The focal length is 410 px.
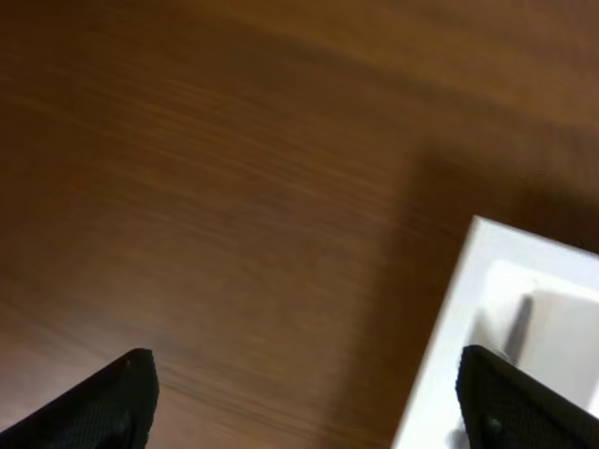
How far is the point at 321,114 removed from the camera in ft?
0.919

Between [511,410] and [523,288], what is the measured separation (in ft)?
0.734

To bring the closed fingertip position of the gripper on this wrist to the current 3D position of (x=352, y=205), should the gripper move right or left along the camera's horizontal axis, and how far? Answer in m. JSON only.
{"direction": "right", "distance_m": 0.035}

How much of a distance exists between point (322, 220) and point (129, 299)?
6.11 inches

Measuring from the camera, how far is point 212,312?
295mm

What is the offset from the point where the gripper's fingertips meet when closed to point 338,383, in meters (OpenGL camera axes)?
(0.026, -0.078, -0.190)

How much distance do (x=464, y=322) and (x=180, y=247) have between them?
197 mm

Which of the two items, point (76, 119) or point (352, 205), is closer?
point (352, 205)

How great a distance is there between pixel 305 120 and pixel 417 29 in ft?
0.317

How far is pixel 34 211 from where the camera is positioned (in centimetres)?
31.1

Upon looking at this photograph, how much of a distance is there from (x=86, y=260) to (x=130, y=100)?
0.403ft

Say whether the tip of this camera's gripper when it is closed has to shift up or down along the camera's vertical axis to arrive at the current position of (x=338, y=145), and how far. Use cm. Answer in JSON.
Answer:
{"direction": "up", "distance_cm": 8.9}

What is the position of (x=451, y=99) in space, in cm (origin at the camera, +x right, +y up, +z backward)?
(10.2, 8.4, -26.8)

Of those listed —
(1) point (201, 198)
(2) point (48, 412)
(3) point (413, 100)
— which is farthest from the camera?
(1) point (201, 198)

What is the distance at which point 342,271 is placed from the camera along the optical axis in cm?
28.2

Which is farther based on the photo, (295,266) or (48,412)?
(295,266)

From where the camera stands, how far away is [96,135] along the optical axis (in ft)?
0.991

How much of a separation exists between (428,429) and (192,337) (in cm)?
17.0

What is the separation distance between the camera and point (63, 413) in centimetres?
6.5

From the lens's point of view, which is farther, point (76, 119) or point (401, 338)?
point (76, 119)

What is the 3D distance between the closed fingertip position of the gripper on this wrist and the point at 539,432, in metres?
0.049

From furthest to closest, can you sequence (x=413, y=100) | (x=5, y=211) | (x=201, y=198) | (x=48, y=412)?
(x=5, y=211)
(x=201, y=198)
(x=413, y=100)
(x=48, y=412)

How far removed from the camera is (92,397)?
7.1 cm

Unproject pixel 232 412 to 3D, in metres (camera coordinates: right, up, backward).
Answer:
(-0.048, -0.137, -0.295)

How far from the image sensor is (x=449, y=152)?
0.885ft

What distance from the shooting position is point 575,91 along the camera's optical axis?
0.258 metres

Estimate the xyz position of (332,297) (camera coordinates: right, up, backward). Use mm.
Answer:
(23, -51, -284)
